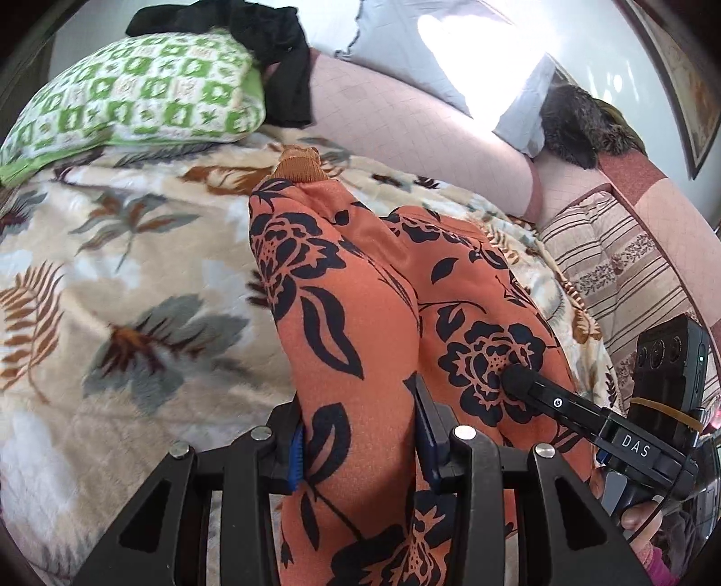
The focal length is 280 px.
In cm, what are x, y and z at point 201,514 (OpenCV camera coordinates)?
(-4.5, 5.8, 5.3)

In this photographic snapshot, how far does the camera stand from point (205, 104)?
0.255m

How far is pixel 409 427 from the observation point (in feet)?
0.294

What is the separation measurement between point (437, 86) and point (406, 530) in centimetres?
75.9

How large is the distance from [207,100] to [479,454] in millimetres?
446

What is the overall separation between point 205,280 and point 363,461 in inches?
9.00

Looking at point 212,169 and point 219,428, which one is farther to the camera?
point 212,169

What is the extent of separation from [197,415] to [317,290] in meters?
0.146

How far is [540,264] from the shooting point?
58.5cm

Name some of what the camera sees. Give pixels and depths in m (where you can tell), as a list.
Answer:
- orange garment [360, 289]: 0.110 m
- green-and-white pillow [135, 95]
- leaf-patterned blanket [112, 271]

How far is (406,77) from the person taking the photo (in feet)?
1.528

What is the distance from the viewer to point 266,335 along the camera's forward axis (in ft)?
0.761

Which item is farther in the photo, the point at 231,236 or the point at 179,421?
the point at 231,236

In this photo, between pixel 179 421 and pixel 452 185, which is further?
pixel 452 185

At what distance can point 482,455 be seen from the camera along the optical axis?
0.065 metres

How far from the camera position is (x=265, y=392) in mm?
192

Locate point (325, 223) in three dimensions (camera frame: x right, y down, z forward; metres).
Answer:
(-0.017, -0.044, 0.134)

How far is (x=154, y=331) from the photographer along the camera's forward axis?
0.184 m
